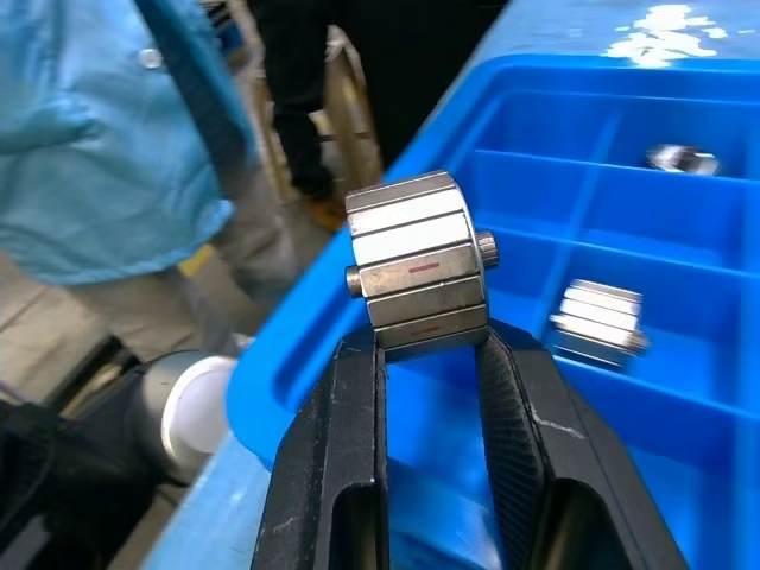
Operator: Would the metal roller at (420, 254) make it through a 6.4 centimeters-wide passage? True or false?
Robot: true
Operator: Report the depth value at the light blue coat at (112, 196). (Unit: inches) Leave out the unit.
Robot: 21.2
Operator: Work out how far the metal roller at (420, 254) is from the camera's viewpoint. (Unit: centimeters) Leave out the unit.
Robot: 8.8
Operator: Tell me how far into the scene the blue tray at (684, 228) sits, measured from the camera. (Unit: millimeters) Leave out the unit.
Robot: 181
